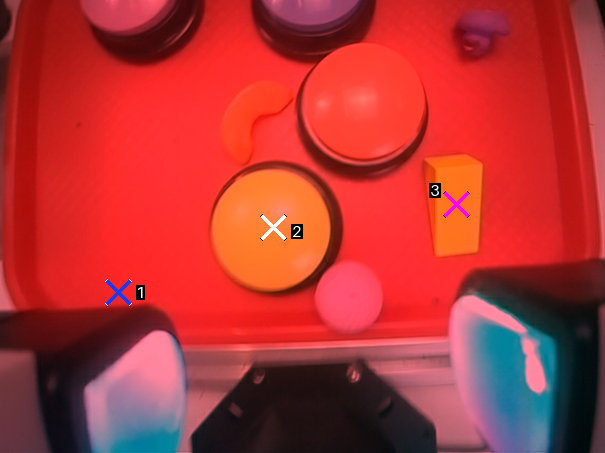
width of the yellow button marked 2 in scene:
7.9 cm
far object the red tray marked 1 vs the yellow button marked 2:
The red tray
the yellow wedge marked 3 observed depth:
23.0 cm
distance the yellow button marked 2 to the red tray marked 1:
13.5 cm
